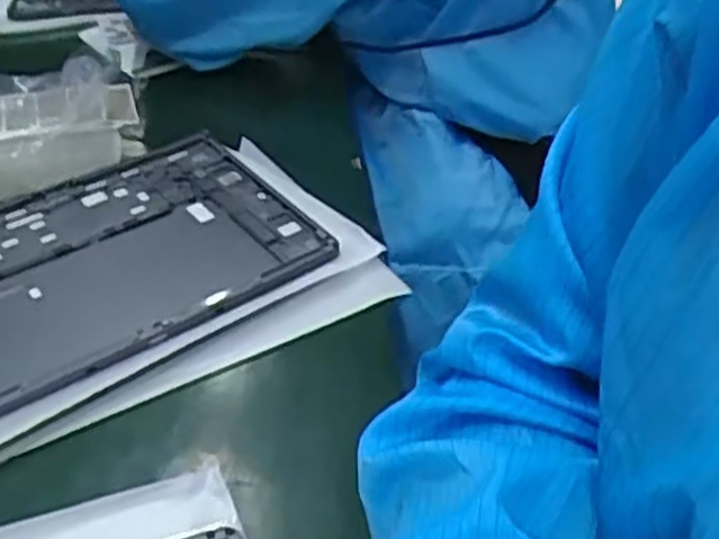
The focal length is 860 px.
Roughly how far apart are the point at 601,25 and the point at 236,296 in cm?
50.5

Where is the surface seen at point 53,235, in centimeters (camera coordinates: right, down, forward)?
(-19.6, -2.1, 55.5)

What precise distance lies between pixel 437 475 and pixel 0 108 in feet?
1.474

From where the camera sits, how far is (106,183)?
23.67 inches

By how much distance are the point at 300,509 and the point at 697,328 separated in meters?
0.242

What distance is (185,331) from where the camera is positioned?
1.576 feet

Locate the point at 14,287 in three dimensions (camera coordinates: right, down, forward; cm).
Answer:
(-20.5, 1.1, 51.4)

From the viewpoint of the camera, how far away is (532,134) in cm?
85.4

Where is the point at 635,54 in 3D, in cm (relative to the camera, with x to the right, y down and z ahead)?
(8.7, -6.8, 27.2)

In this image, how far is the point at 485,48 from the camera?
825 mm

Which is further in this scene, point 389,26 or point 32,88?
point 389,26

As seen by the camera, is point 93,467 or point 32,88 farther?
point 32,88

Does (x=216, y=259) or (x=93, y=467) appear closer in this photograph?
(x=93, y=467)

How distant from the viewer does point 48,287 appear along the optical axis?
514 millimetres

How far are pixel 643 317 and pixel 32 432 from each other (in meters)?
0.319

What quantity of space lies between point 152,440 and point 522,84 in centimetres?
55.2

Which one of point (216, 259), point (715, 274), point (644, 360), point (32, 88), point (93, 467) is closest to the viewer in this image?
point (715, 274)

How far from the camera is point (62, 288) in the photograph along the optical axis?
51.1 cm

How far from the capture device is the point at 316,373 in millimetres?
476

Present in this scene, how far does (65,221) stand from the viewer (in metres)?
0.568

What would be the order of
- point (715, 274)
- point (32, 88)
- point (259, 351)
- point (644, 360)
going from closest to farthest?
point (715, 274)
point (644, 360)
point (259, 351)
point (32, 88)

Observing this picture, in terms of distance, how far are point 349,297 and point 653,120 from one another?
0.947ft

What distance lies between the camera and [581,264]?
298 mm
